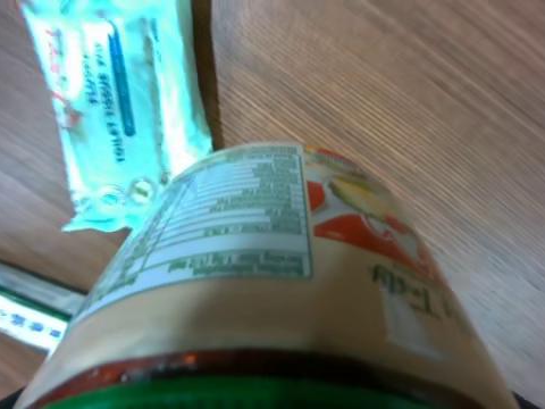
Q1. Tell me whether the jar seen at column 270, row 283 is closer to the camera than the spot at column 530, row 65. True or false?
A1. True

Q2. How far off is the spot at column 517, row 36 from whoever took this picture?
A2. 17.6 centimetres

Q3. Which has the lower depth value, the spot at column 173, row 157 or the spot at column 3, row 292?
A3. The spot at column 173, row 157

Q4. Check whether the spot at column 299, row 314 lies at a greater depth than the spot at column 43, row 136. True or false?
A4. False

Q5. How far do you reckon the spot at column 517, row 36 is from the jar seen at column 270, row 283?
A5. 19.5 centimetres

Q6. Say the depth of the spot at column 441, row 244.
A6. 20.7 centimetres

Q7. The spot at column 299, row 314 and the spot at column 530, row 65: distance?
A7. 19.8 centimetres

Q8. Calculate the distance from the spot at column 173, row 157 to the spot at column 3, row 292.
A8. 13.4 centimetres

